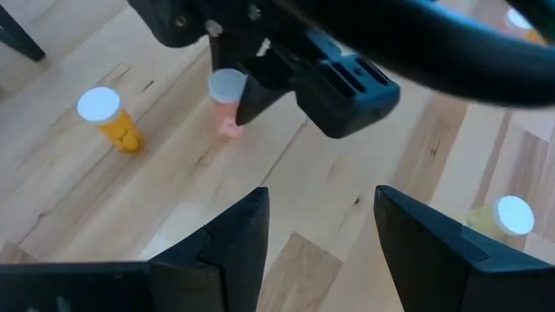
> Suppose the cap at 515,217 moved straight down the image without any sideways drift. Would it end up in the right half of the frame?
Yes.
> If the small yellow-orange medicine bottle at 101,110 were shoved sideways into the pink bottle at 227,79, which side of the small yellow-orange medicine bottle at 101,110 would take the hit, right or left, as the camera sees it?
Right.
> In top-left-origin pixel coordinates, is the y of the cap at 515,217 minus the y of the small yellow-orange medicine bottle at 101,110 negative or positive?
Positive.
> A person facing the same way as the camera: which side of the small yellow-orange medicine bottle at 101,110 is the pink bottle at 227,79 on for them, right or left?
Right.
